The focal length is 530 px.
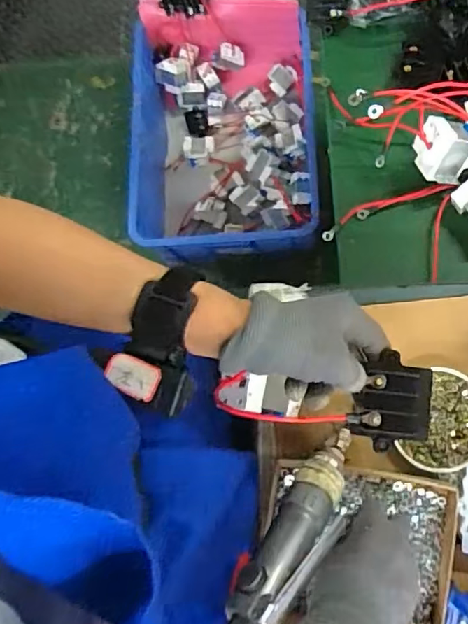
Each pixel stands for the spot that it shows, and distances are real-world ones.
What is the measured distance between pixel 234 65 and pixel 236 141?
0.638 ft

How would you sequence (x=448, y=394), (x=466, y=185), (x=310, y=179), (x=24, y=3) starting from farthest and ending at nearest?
(x=24, y=3), (x=310, y=179), (x=466, y=185), (x=448, y=394)

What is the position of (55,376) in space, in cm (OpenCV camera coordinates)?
(-7.2, 2.6, 26.5)

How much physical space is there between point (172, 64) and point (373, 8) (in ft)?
2.646

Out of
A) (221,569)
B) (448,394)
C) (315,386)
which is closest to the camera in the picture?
(315,386)

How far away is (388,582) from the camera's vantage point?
401mm

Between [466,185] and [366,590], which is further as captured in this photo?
[466,185]

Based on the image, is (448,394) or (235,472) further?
(448,394)

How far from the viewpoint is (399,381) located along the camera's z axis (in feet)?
1.341

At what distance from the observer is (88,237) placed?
0.380 m

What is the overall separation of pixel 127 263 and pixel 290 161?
3.363ft

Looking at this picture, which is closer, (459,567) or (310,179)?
(459,567)

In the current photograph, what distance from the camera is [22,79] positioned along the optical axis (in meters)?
1.567

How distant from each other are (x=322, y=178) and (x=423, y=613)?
1.001 m

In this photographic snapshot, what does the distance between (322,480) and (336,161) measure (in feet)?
1.310

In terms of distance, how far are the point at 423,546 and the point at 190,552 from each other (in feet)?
0.737

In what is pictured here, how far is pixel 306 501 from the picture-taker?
0.428 meters

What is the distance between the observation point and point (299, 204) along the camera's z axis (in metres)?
1.296

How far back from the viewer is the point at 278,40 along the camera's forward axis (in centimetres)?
131.4

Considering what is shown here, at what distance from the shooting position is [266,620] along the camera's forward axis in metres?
0.374

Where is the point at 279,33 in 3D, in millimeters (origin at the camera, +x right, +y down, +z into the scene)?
(130, -715, 1295)

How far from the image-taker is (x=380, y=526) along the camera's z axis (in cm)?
43.0

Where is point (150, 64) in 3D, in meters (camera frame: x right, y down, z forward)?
(-0.183, -0.629, 1.360)
